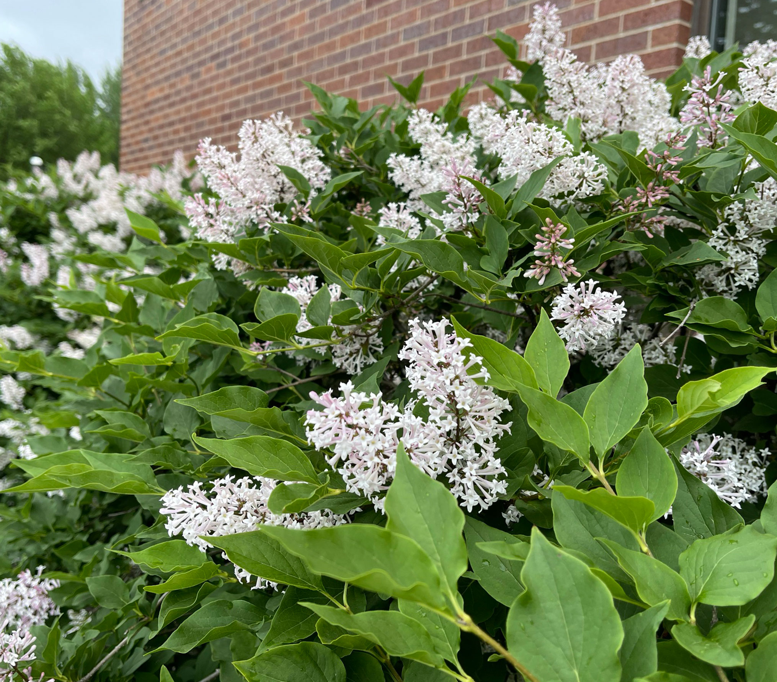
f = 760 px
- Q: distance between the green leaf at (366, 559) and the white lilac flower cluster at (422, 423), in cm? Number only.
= 11.4
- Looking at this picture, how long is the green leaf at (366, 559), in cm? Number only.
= 8.9
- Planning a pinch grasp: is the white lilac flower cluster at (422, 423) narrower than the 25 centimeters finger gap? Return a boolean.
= true
